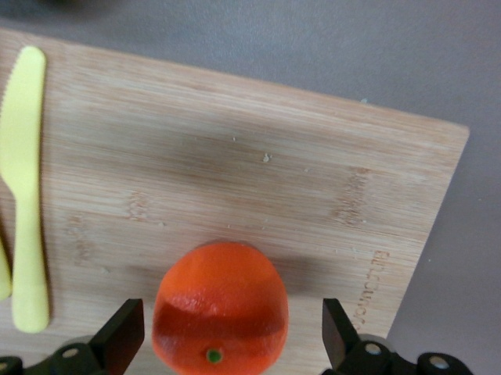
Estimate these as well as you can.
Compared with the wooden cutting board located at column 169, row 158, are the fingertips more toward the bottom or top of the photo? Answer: Bottom
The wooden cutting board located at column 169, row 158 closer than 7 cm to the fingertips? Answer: No
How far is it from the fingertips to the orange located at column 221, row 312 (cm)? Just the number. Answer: 2.7
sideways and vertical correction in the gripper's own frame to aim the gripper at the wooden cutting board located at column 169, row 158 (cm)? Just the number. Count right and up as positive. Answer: (-3.6, 8.0)
